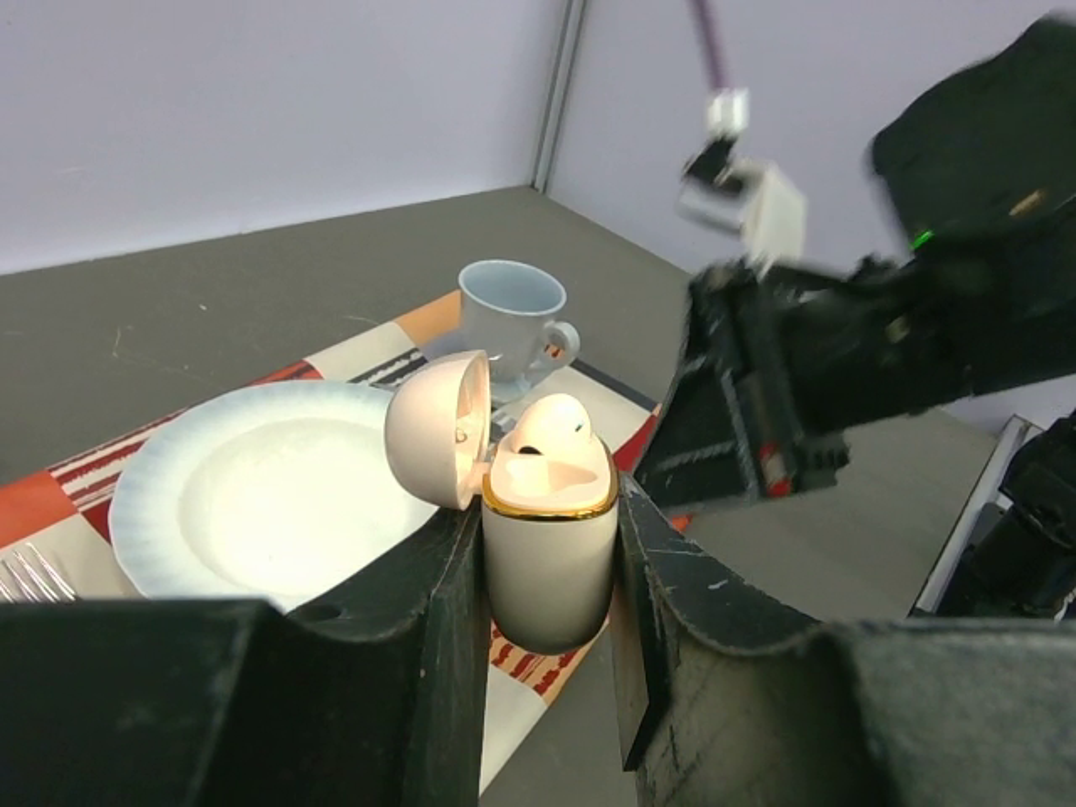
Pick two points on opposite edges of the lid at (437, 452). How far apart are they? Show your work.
Physical size ≈ 2.4 cm
Opposite edges: (437, 360), (437, 505)
Apparent size = 505 - 360 = 145 px
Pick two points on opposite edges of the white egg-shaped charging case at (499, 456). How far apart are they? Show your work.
Physical size ≈ 5.1 cm
Opposite edges: (434, 362), (606, 612)
Apparent size = sqrt((606 - 434)^2 + (612 - 362)^2) = 303 px
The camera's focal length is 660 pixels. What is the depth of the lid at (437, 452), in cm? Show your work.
Distance from the camera = focal length * physical size / apparent size = 660 * 2.4 / 145 = 10.9 cm
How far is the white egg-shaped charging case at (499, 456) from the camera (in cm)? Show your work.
Distance from the camera = focal length * physical size / apparent size = 660 * 5.1 / 303 = 11.1 cm
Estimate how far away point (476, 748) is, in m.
0.114
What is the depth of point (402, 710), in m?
0.062
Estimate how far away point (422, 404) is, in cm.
10.5
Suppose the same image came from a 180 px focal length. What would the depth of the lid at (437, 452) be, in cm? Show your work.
Distance from the camera = focal length * physical size / apparent size = 180 * 2.4 / 145 = 3.0 cm
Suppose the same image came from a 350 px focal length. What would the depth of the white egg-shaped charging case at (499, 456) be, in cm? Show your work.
Distance from the camera = focal length * physical size / apparent size = 350 * 5.1 / 303 = 5.9 cm
